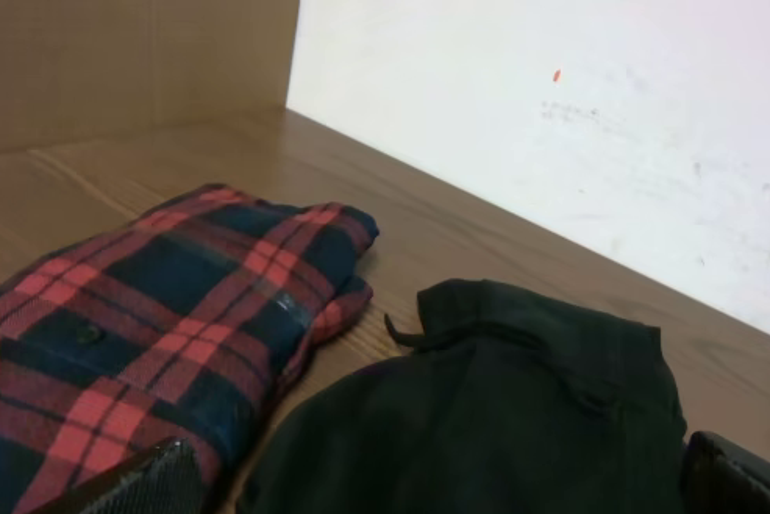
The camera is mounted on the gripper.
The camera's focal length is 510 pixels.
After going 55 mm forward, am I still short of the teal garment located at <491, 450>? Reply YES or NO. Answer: YES.
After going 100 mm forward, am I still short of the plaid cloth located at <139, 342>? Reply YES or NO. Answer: YES.
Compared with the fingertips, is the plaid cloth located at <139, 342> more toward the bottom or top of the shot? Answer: Top.
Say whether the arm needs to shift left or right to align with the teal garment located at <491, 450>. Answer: right
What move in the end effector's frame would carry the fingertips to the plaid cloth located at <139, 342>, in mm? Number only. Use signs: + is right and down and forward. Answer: [-138, 60, 132]
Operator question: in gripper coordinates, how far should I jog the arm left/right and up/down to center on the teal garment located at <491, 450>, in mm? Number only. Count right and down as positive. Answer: [32, 115]
